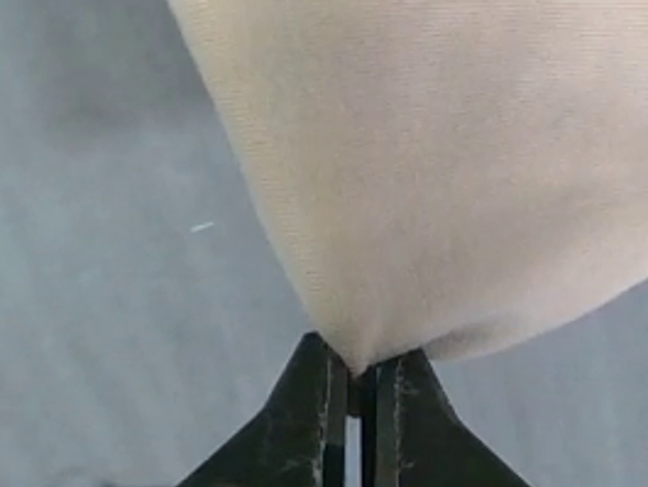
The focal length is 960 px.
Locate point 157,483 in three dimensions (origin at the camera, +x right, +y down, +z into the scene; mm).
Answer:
(-43, 62, 252)

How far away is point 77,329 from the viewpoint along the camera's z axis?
22.7cm

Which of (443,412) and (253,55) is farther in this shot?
(253,55)

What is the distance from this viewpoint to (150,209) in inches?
8.59

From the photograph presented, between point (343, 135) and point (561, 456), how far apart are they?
0.176m

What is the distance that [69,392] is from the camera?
234 millimetres

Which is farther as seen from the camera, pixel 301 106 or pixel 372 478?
pixel 301 106

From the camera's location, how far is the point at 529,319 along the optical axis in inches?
5.67

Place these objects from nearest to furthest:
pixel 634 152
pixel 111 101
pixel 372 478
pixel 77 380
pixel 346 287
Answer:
1. pixel 372 478
2. pixel 346 287
3. pixel 634 152
4. pixel 111 101
5. pixel 77 380

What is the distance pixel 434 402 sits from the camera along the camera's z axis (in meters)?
0.110

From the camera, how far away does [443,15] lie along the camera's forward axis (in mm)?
141

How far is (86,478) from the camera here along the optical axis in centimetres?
24.6

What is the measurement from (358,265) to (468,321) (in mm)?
18

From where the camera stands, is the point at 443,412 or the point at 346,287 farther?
the point at 346,287

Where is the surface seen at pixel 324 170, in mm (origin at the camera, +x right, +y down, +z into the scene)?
(0, -10, 137)

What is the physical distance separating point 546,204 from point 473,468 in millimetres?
68

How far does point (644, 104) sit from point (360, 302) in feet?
0.203

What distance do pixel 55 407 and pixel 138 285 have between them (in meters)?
0.038

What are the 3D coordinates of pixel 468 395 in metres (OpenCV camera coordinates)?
(0.040, 0.042, 0.263)

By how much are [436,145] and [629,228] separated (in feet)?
0.122

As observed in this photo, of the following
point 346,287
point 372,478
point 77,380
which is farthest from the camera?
point 77,380

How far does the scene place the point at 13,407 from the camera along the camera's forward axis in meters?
0.233

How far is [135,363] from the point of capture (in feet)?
0.770
